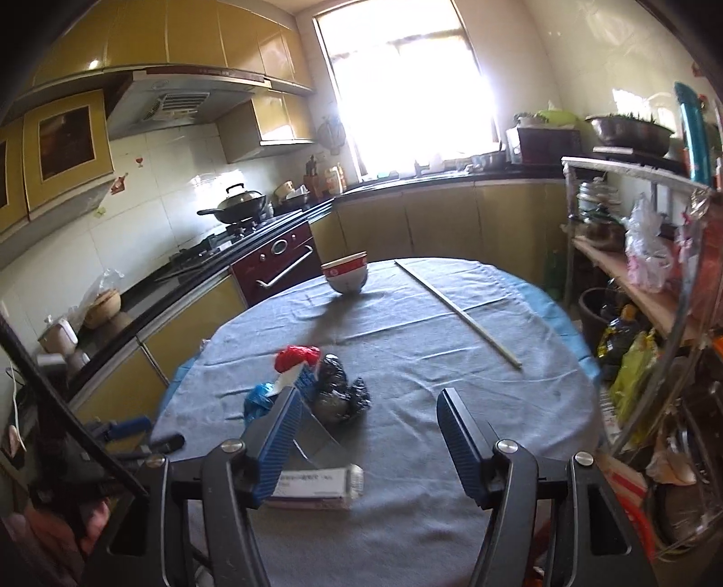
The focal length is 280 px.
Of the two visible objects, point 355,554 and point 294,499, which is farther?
point 294,499

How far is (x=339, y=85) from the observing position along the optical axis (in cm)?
167.3

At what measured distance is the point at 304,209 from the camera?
1.41 m

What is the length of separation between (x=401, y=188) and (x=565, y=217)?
3.281 ft

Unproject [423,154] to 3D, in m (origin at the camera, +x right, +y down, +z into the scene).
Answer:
(0.430, -1.238, 1.801)

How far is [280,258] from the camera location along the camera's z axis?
115.9 cm

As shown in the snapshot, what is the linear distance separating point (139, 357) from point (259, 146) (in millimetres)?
1408

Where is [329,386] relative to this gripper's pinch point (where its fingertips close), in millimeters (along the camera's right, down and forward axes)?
(-53, 60, 251)

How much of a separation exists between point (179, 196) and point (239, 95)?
0.67m

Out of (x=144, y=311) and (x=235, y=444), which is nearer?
(x=235, y=444)

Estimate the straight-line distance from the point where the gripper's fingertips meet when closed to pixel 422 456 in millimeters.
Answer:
223

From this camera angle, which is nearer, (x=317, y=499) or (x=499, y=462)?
(x=499, y=462)

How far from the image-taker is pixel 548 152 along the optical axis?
1.20 meters

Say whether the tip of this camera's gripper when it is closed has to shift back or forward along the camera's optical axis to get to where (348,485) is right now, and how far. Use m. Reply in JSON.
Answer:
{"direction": "forward", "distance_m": 0.139}

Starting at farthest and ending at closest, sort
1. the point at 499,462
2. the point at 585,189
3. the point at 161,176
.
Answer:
the point at 161,176 → the point at 585,189 → the point at 499,462

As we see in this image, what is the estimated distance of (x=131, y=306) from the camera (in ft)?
2.85

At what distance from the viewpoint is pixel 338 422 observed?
0.38 metres

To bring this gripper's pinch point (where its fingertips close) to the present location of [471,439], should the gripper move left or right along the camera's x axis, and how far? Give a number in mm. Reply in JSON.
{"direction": "right", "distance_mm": 33}

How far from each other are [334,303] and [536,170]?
1452 mm

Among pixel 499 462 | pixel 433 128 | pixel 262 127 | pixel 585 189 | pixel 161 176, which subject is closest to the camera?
pixel 499 462

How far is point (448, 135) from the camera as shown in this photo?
1.71 metres

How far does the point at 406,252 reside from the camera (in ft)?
5.53

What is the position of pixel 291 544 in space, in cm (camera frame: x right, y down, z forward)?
(-8.4, 25.2, 22.5)

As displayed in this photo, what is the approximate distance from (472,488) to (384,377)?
0.37 metres

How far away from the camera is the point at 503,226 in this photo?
1.41 metres

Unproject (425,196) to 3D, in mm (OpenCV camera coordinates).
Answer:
(343, -712, 1485)

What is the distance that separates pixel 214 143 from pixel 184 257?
96.8 centimetres
